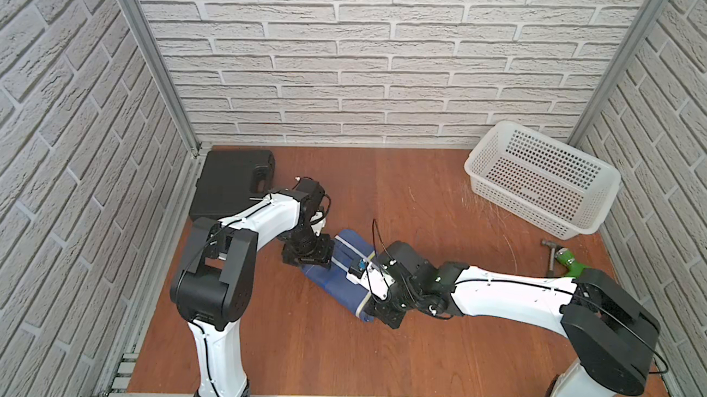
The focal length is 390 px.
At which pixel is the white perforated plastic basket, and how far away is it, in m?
(560, 190), 1.120 m
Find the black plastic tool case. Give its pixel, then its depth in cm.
(228, 178), 107.1 cm
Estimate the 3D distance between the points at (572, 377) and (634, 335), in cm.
17.2
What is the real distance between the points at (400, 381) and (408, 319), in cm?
13.2
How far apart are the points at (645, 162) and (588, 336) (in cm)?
68.6
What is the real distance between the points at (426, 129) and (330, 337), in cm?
67.8
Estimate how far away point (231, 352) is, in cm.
59.9
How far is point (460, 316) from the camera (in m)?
0.630
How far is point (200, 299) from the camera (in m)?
0.521
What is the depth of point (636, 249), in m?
0.971
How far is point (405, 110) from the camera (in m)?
1.166
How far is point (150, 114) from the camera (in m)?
1.029
